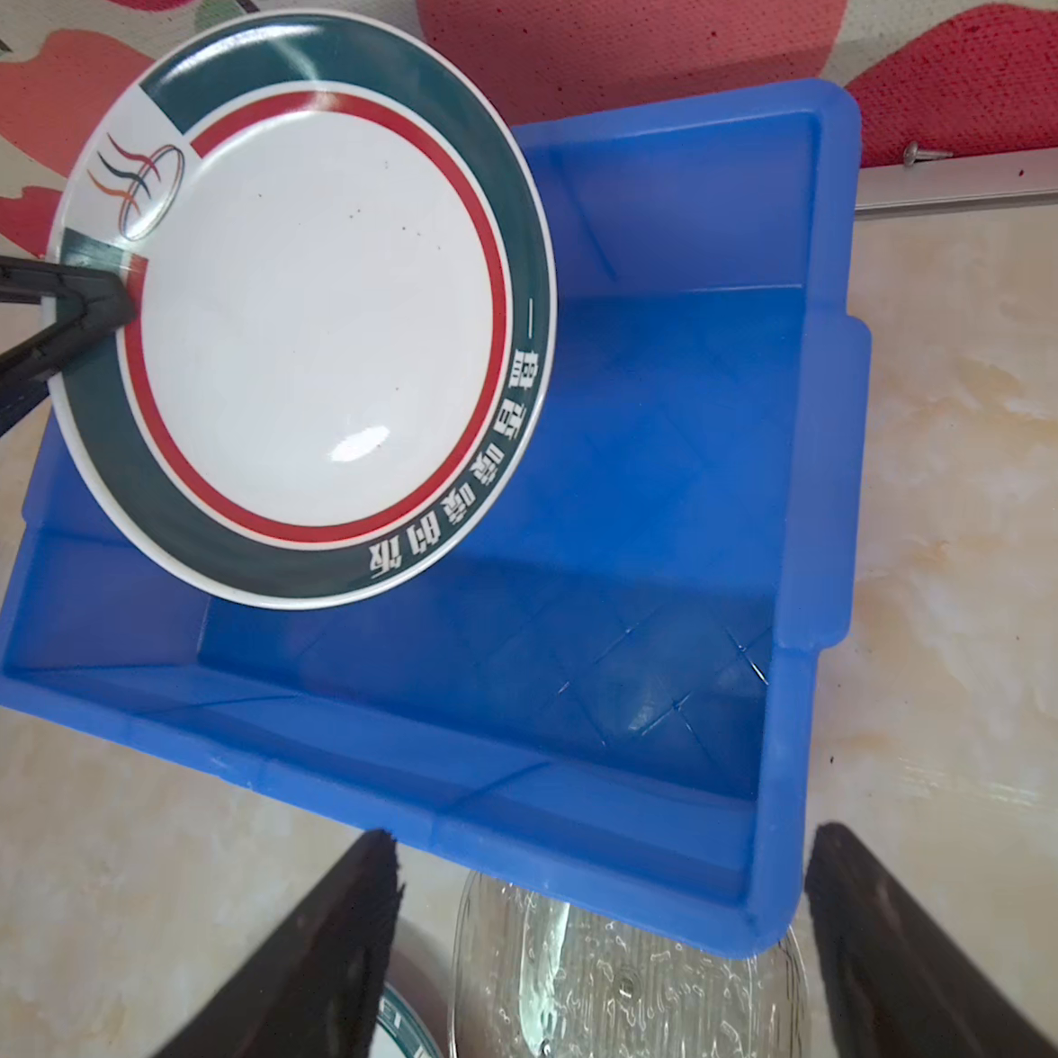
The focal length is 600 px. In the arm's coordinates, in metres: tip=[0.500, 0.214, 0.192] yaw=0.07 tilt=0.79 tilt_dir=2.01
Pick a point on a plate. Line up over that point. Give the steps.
Plate: at (300, 192)
Where the gripper would land: (736, 750)
Error right in the picture ~ -0.122 m
Error up in the picture ~ 0.182 m
Picture right, in the arm's axes = (cos(yaw), sin(yaw)) = (cos(0.07), sin(0.07)) = (0.998, 0.070)
Picture up, in the arm's axes = (-sin(yaw), cos(yaw)) = (-0.070, 0.998)
Move = error right * picture right + error up * picture up = -0.122 * (0.998, 0.070) + 0.182 * (-0.070, 0.998) = (-0.134, 0.173) m
Goal = tip + move = (0.500, 0.214) + (-0.134, 0.173) = (0.366, 0.387) m
Length of the move = sqrt((-0.134)**2 + 0.173**2) = 0.219 m
Lined up before moving (within 0.02 m)? 0.219 >= 0.02, so no
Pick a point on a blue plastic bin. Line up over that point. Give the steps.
Blue plastic bin: at (552, 713)
Where the gripper would land: (736, 750)
Error right in the picture ~ -0.080 m
Error up in the picture ~ 0.014 m
Picture right, in the arm's axes = (cos(yaw), sin(yaw)) = (cos(0.07), sin(0.07)) = (0.998, 0.070)
Picture up, in the arm's axes = (-sin(yaw), cos(yaw)) = (-0.070, 0.998)
Move = error right * picture right + error up * picture up = -0.080 * (0.998, 0.070) + 0.014 * (-0.070, 0.998) = (-0.081, 0.008) m
Goal = tip + move = (0.500, 0.214) + (-0.081, 0.008) = (0.419, 0.222) m
Length of the move = sqrt((-0.081)**2 + 0.008**2) = 0.081 m
Lined up before moving (within 0.02 m)? 0.081 >= 0.02, so no
